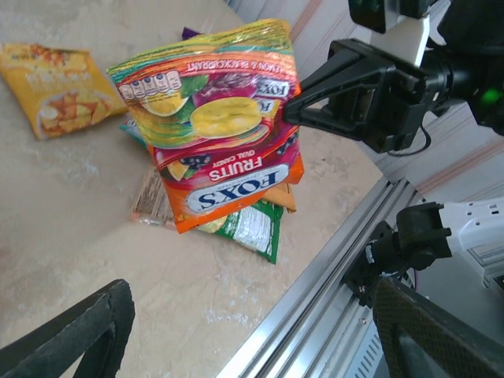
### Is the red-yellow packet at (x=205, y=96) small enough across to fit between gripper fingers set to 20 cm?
yes

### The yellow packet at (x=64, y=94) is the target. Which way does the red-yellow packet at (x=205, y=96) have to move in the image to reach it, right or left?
left

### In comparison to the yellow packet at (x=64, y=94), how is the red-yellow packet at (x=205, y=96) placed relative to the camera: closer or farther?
closer

